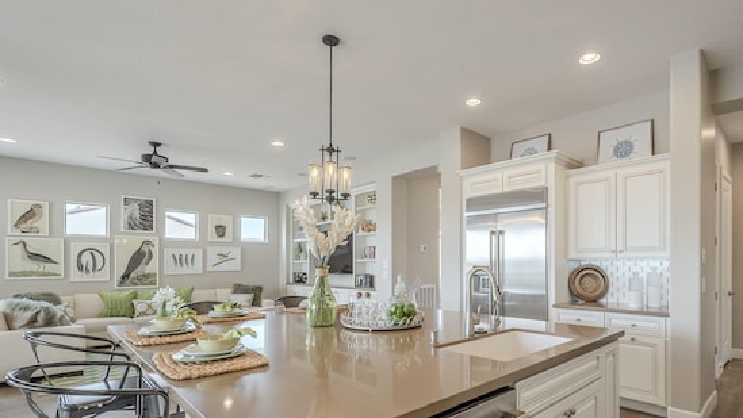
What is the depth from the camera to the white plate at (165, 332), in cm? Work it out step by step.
Opposite edges: (137, 332), (196, 327)
Physical size across the view: about 29.1 cm
Apparent size = sqrt((196 - 137)^2 + (332 - 327)^2) = 59 px
Focal length: about 390 px
Depth = focal length * physical size / apparent size = 390 * 29.1 / 59 = 192.4 cm
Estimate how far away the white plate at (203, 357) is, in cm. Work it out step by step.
Opposite edges: (171, 354), (244, 353)
Physical size across the view: about 26.8 cm
Apparent size = sqrt((244 - 171)^2 + (354 - 353)^2) = 73 px
Depth = focal length * physical size / apparent size = 390 * 26.8 / 73 = 143.2 cm
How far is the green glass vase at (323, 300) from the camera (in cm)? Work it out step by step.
Opposite edges: (321, 267), (321, 327)
Physical size across the view: about 34.7 cm
Apparent size = 327 - 267 = 60 px
Depth = focal length * physical size / apparent size = 390 * 34.7 / 60 = 225.6 cm
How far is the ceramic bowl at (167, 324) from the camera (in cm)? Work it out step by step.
Opposite edges: (151, 324), (185, 324)
Physical size across the view: about 16.9 cm
Apparent size = 185 - 151 = 34 px
Depth = focal length * physical size / apparent size = 390 * 16.9 / 34 = 193.9 cm
